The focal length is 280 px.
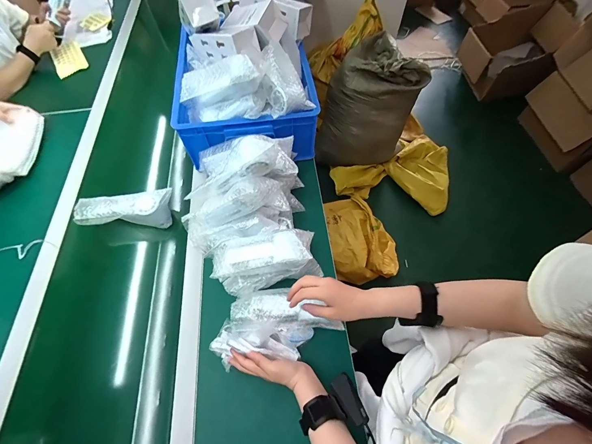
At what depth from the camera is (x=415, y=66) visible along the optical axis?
1261 millimetres

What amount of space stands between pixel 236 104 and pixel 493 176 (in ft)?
5.66

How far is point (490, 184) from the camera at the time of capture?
171.3 cm

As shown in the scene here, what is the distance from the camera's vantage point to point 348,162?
5.455 ft

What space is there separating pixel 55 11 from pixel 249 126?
970 millimetres

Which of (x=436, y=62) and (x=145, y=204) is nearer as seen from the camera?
(x=145, y=204)

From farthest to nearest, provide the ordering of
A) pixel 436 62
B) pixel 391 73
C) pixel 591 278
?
pixel 436 62
pixel 391 73
pixel 591 278

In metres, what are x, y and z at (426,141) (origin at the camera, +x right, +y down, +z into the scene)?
(0.785, -0.486, 1.682)

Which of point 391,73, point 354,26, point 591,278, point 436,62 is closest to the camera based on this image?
point 591,278

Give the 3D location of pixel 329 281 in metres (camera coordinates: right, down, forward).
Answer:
(0.052, 0.094, 0.440)

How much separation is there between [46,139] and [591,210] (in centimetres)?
240.4

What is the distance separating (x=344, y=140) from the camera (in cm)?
153.0

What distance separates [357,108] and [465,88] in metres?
1.32

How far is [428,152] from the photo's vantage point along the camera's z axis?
1.68m

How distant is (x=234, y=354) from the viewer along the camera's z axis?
500mm

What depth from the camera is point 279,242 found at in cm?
54.8

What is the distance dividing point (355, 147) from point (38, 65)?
138.3 cm

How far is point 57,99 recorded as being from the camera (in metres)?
0.98

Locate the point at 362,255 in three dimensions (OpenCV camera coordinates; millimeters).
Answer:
(288, 145, 1218)

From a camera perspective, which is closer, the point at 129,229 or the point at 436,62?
the point at 129,229

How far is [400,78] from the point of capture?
4.301 ft

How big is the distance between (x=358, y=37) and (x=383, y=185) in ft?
2.53

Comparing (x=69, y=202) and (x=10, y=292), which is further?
(x=69, y=202)
